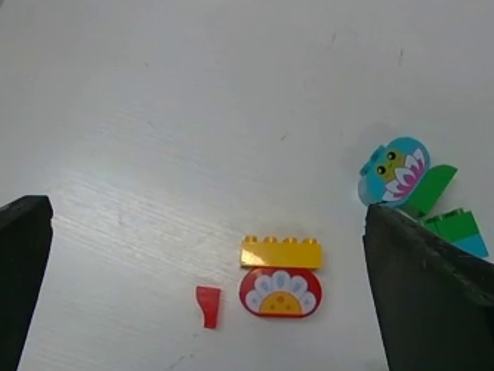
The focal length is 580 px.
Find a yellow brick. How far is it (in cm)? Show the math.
Pixel: (268, 252)
Edge pixels: (241, 251), (321, 253)
Apparent span = sqrt((321 - 241)^2 + (253 - 251)^2) = 80 px
True span: about 6.3 cm
Distance = focal length * true span / apparent span = 580 * 6.3 / 80 = 45.7 cm
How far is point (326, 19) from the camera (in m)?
0.54
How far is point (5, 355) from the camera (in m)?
0.12
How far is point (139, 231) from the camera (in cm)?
49.2
